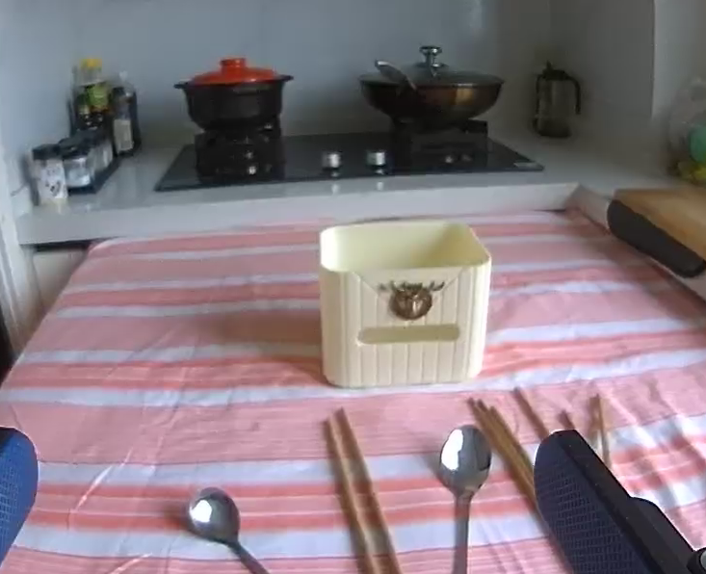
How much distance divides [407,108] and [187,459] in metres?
0.870

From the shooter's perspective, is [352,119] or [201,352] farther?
[352,119]

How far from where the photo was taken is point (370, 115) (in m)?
1.482

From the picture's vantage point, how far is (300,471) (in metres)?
0.460

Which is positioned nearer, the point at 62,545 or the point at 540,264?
the point at 62,545

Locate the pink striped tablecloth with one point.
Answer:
[192, 379]

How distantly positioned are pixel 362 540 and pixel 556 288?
470 millimetres

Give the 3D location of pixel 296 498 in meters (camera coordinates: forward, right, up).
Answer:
(0.432, -0.040, -0.161)

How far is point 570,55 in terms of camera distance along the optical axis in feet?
4.485

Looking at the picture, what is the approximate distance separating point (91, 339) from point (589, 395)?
54.4 centimetres

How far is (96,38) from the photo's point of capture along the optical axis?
51.09 inches

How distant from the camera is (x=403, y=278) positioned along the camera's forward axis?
52.1cm

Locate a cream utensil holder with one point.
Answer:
[405, 302]

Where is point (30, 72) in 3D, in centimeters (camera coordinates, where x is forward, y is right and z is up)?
(97.7, -61.8, 41.7)

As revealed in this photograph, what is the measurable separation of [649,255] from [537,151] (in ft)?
1.721

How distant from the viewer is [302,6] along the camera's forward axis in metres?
1.351

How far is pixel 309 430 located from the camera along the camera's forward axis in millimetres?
510

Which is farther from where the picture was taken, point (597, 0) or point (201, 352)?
point (597, 0)

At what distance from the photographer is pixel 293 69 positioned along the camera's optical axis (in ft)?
4.634
